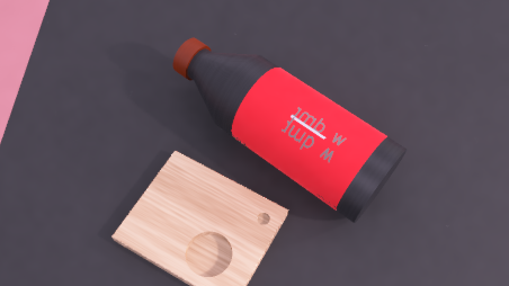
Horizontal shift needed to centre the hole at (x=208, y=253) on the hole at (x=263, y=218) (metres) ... 0.05
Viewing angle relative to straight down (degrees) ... 29
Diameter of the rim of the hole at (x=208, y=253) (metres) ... 0.03
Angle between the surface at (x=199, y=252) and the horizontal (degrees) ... 0
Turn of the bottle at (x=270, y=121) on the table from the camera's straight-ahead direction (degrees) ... 53
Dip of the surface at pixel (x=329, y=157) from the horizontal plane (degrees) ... 34
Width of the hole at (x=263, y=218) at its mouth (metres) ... 0.01
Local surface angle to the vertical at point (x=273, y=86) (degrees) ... 87
